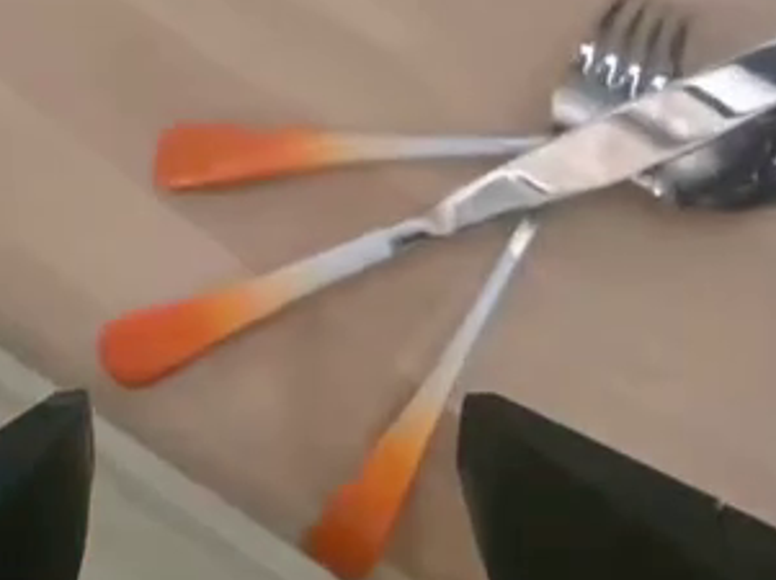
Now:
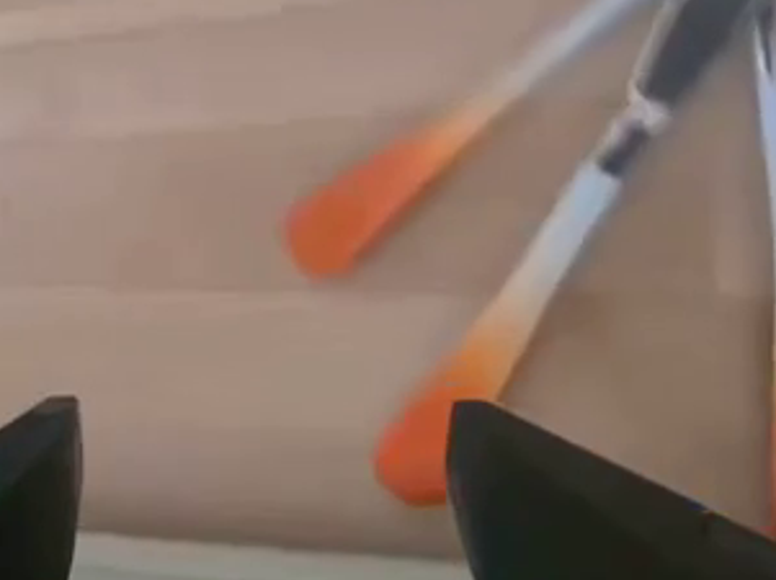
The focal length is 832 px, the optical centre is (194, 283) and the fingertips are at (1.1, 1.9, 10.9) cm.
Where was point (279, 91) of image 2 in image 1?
[224, 37]
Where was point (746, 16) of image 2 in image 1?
[523, 211]
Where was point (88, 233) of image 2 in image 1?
[13, 27]
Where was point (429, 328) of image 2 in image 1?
[206, 269]
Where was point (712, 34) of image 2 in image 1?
[500, 208]
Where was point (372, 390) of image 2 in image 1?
[136, 285]
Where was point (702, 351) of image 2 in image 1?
[360, 392]
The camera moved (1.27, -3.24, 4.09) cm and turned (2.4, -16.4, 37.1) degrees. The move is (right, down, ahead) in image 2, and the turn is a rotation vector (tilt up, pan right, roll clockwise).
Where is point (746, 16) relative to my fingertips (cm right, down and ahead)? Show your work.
In image 1: (523, 211)
Lens distortion: small
Without the rotation = (523, 211) rotated by (-2.4, 16.4, -37.1) degrees = (695, -57)
Parallax in y = -57 - 16 = -73 px
Pixels from centre = -57 - 283 = -340 px
Depth = (focal length × move down - pixels from centre × move ahead) / parallax = (832 × (-3.24) - (-340) × 4.09) / (-73) = (-2695.68 - (-1390.6)) / (-73) = -1305.08 / (-73) = 17.9 cm
Right of the camera ≈ 12.1 cm
Down from the camera ≈ -5.8 cm
From the fingertips = (right, down, depth) - fingertips = (12.1, -5.8, 17.9) - (1.1, 1.9, 10.9) = (11.0, -7.7, 7.0) cm
Between the fingers? no
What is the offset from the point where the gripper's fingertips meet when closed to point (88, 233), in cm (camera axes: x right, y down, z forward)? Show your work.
In image 1: (13, 27)
Lens distortion: small
Without the rotation = (13, 27) rotated by (-2.4, 16.4, -37.1) degrees = (138, 152)
Parallax in y = 152 - 233 = -81 px
Pixels from centre = 152 - 283 = -131 px
Depth = (focal length × move down - pixels from centre × move ahead) / parallax = (832 × (-3.24) - (-131) × 4.09) / (-81) = (-2695.68 - (-535.79)) / (-81) = -2159.89 / (-81) = 26.7 cm
Right of the camera = (x - centre x) × depth / focal length = (88 - 194) × 26.7 / 832 = -3.4 cm
Down from the camera = (y - centre y) × depth / focal length = (233 - 283) × 26.7 / 832 = -1.6 cm
From the fingertips = (right, down, depth) - fingertips = (-3.4, -1.6, 26.7) - (1.1, 1.9, 10.9) = (-4.5, -3.5, 15.8) cm
Between the fingers? no
